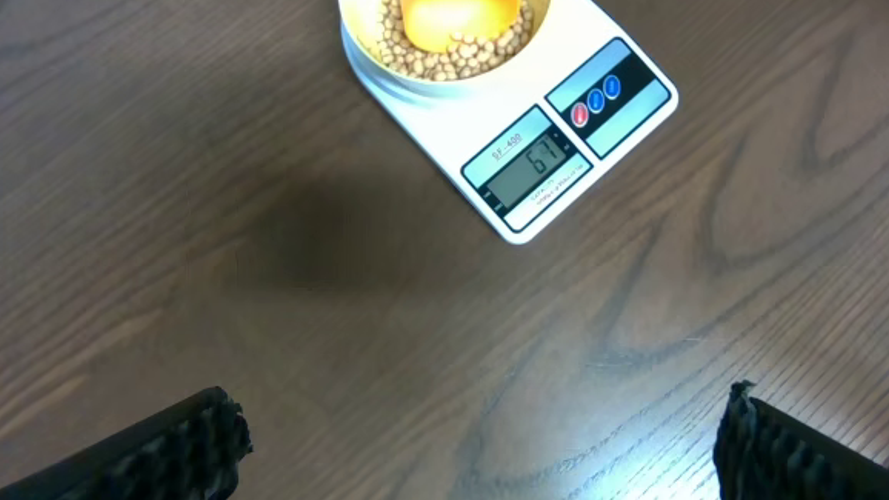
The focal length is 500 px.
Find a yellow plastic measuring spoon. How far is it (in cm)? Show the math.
Pixel: (465, 2)
Edges: (403, 11), (517, 11)
Apparent size = 517 - 403 = 114 px
Physical size ~ 7.1 cm
Depth = focal length * physical size / apparent size = 500 * 7.1 / 114 = 31.1 cm
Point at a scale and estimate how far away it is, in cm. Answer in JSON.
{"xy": [526, 133], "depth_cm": 31.9}
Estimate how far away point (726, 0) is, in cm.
35.7
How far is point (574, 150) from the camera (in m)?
0.320
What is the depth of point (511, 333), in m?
0.315
